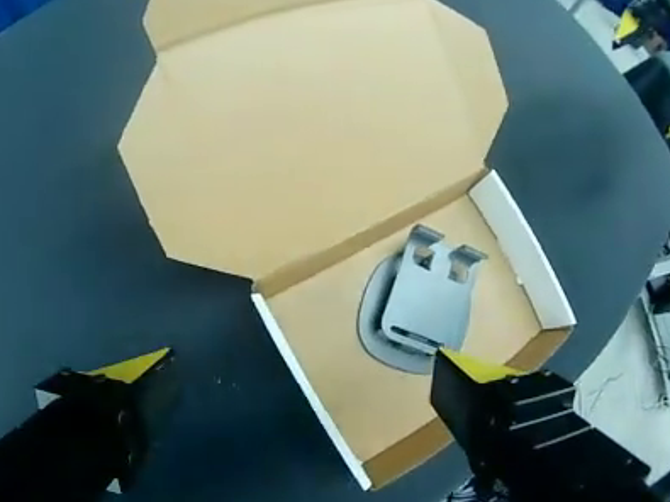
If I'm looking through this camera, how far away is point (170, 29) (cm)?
14.4 cm, roughly.
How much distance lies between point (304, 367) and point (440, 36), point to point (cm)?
25.0 cm
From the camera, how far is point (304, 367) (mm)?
The depth is 235 mm.
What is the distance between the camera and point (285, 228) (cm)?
I'd estimate 20.2 cm.
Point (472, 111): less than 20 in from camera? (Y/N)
Y.
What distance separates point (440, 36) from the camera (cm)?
That's 21.1 cm.
